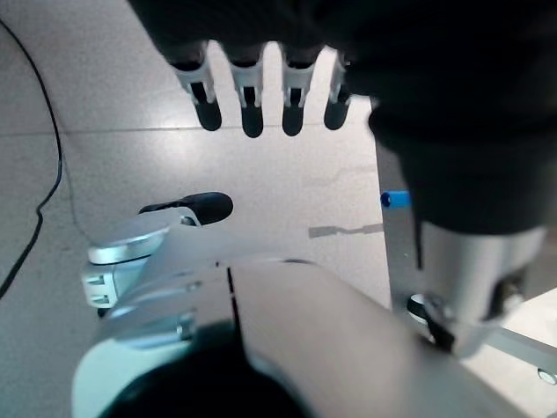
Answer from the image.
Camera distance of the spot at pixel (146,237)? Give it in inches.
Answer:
approx. 10 in
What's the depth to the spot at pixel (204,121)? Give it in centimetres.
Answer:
approx. 17 cm
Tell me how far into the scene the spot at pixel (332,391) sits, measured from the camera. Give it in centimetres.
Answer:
approx. 7 cm
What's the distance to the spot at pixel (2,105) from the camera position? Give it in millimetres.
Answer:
approx. 513 mm
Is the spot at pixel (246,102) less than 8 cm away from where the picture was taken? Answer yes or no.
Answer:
no
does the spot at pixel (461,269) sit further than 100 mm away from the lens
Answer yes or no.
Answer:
no
